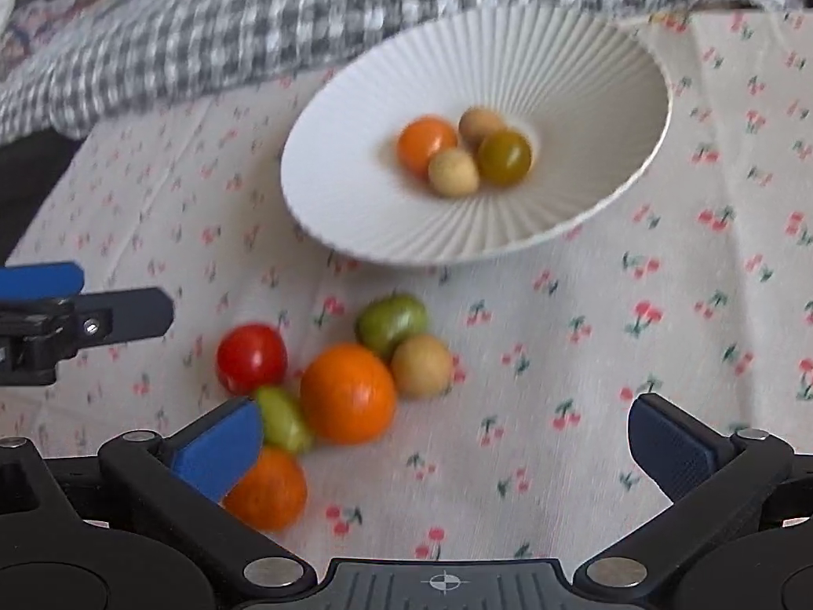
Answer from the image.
Identify whichever of the orange tomato @ [348, 396] and the white ribbed bowl @ [561, 73] lies farther from the camera.
[1] the white ribbed bowl
[2] the orange tomato
1
Is the pale round fruit @ [421, 363]'s width under 15mm?
[1] No
[2] Yes
1
What is the depth value of the green tomato @ [286, 431]?
[1] 238mm
[2] 1810mm
[3] 920mm
[4] 468mm
1
